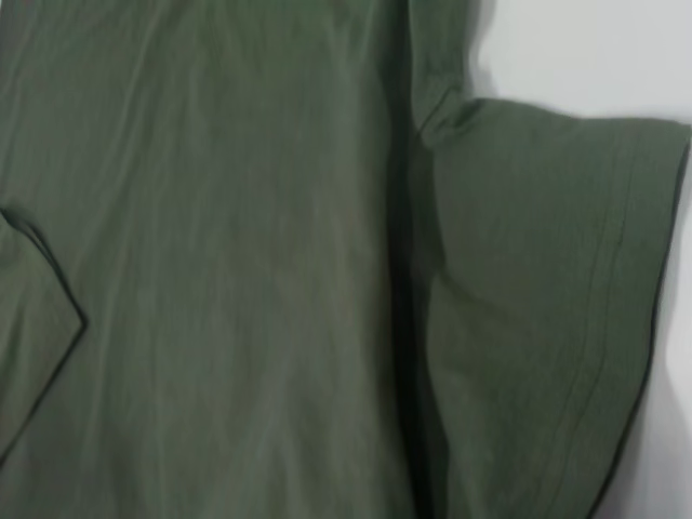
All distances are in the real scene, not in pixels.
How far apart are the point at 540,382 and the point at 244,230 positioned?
0.17 metres

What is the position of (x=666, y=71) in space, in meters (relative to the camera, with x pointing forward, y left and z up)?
(0.212, -0.101, 0.061)

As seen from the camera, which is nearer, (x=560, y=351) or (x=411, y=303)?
(x=560, y=351)

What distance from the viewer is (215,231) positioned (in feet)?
1.13

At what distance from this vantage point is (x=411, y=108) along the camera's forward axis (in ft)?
0.90

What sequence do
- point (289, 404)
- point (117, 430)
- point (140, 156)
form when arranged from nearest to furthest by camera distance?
point (289, 404) → point (117, 430) → point (140, 156)

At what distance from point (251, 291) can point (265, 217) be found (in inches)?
1.44

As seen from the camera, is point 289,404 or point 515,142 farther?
point 289,404

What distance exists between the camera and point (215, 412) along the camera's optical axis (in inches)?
12.25

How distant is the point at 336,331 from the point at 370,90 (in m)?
0.11

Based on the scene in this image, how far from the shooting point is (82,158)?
1.507 ft

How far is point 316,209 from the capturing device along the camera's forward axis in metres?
0.30

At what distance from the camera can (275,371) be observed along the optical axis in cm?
29.2

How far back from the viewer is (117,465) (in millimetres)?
351

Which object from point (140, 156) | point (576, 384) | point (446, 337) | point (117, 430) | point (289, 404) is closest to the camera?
point (576, 384)

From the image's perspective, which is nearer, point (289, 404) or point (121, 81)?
point (289, 404)

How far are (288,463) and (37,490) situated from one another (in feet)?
0.69

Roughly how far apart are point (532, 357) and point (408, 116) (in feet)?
0.37

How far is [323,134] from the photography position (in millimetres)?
306

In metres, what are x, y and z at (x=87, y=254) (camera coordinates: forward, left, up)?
(0.425, 0.171, 0.004)

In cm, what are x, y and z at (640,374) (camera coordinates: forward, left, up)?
(19.7, -8.6, -3.4)

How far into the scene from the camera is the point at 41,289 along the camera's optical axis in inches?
17.76

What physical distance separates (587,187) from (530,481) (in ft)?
0.32
